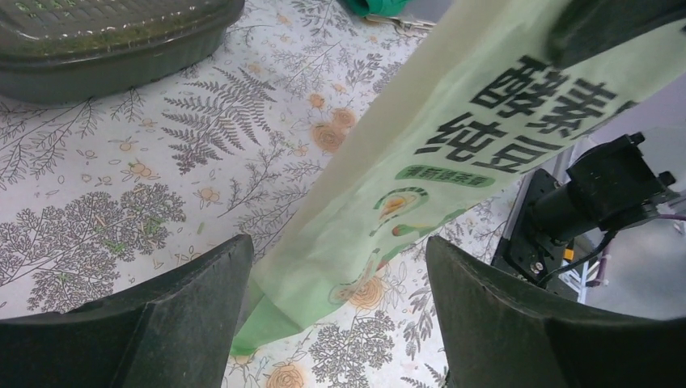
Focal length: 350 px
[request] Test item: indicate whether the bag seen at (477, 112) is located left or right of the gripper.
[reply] Right.
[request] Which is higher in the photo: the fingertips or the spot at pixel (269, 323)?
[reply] The fingertips.
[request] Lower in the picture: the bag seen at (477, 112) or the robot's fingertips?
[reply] The robot's fingertips.
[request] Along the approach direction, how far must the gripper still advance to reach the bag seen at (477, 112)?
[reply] 0.006 meters.
